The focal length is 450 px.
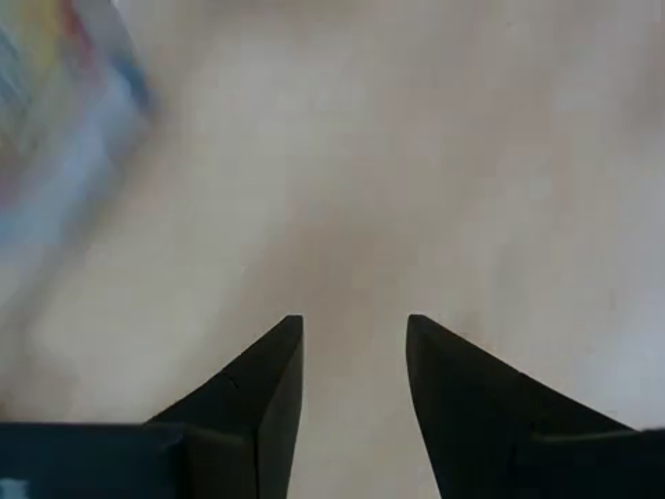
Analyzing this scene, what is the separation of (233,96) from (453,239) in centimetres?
17.3

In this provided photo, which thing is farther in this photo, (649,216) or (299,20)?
(649,216)

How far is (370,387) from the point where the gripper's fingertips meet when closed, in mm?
217

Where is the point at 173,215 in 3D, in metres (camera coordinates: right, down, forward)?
(-0.104, -0.022, 0.288)

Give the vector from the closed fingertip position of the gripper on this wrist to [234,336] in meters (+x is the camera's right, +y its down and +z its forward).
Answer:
(-0.071, 0.038, 0.189)

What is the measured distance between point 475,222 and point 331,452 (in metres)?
0.188

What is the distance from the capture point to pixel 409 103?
0.297m

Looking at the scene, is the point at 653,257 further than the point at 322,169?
Yes

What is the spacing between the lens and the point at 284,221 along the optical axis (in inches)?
11.64

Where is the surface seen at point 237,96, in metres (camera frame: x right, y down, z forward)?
(-0.061, -0.098, 0.286)

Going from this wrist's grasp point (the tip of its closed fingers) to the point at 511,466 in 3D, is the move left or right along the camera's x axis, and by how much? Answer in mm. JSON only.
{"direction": "right", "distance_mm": 19}

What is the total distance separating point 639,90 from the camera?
0.312m

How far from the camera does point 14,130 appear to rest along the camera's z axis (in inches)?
9.79

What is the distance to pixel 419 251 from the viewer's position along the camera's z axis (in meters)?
0.307

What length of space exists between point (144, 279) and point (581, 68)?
323mm

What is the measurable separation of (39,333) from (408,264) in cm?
25.0

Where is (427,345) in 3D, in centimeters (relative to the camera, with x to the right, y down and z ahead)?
(1.9, 1.9, 8.9)

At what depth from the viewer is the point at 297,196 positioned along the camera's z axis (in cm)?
29.5

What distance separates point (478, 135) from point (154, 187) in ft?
0.710

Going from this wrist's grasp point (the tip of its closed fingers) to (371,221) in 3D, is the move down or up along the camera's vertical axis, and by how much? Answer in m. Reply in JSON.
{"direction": "up", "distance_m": 0.039}

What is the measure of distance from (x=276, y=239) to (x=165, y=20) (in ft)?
0.507

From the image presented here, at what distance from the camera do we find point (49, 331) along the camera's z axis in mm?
286

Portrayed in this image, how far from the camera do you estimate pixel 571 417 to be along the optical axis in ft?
0.201

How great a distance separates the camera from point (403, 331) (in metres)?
0.311

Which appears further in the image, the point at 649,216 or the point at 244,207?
the point at 649,216
